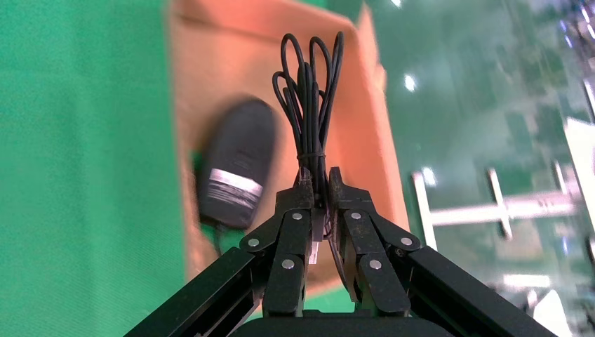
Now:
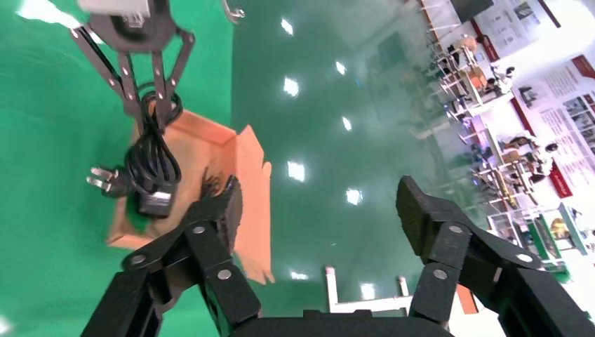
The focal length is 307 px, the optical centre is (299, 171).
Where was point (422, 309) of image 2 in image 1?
on the gripper
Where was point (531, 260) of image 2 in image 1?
on the gripper
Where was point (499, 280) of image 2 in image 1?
on the gripper
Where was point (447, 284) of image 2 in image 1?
on the gripper
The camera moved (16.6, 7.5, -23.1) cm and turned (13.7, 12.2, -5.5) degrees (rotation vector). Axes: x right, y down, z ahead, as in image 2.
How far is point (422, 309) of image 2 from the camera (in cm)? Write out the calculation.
Match in image 1: it moves with the camera, so can't triangulate
Estimated depth ≈ 7.5 cm
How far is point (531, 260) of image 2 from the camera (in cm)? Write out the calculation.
Match in image 1: it moves with the camera, so can't triangulate
Estimated depth ≈ 9.5 cm
